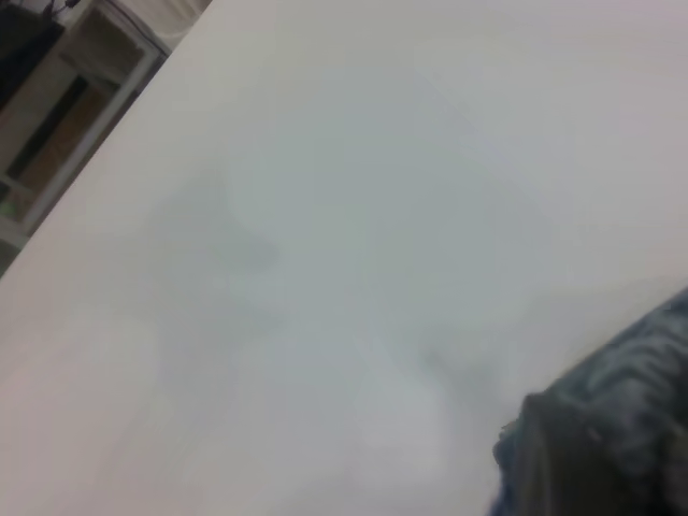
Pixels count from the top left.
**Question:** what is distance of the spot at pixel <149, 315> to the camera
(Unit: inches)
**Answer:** The spot at pixel <149, 315> appears at a camera distance of 18.0 in.

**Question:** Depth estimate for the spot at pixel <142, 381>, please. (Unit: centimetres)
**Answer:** The camera is separated from the spot at pixel <142, 381> by 43.1 cm.

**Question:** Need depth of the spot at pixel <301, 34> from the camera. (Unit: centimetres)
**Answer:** Along the camera's viewing axis, the spot at pixel <301, 34> is 50.7 cm out.

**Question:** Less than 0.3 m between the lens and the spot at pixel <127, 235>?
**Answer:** No

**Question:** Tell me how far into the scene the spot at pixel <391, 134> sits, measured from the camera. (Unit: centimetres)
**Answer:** In this image, the depth of the spot at pixel <391, 134> is roughly 40.3 cm.

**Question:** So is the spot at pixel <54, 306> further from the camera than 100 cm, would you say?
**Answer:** No

